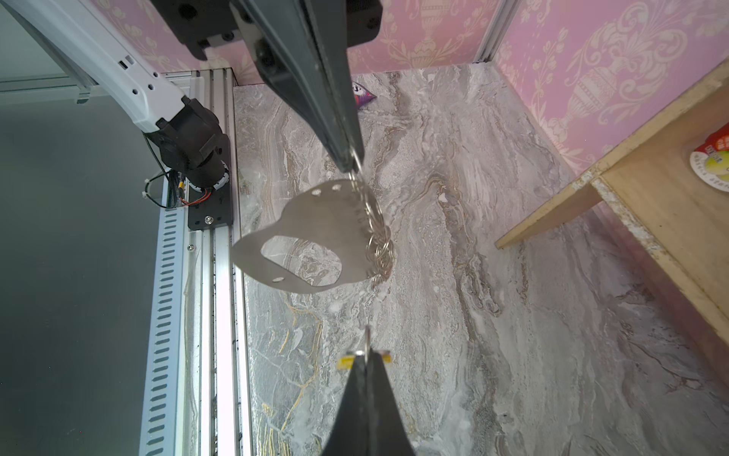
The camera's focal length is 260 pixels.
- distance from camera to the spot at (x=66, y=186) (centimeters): 45.5
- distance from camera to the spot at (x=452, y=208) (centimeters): 51.2
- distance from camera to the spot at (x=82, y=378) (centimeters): 34.0
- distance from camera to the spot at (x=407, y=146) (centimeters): 57.3
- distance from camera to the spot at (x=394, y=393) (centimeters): 36.6
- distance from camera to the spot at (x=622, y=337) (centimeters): 42.9
